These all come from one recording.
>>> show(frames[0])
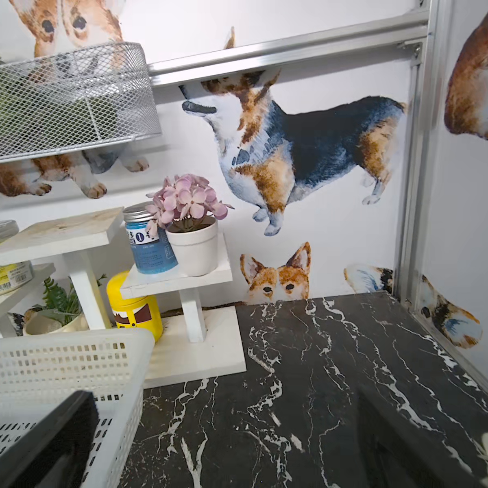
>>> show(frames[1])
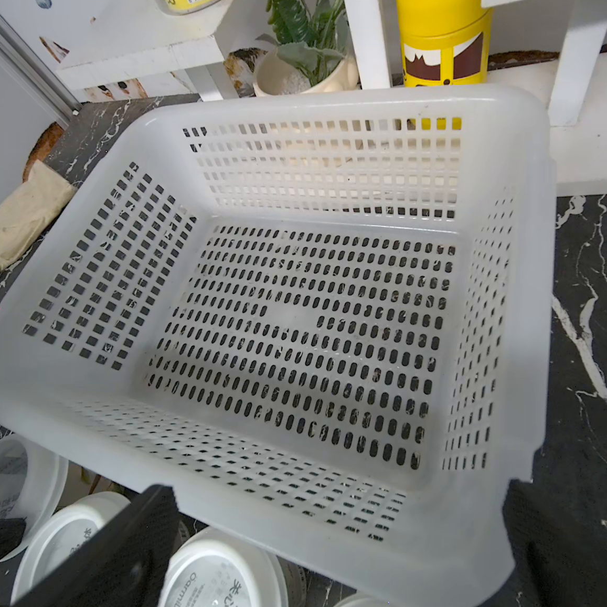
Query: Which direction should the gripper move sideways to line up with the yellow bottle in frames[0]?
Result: Left
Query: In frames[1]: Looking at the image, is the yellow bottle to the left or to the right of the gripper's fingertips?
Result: Right
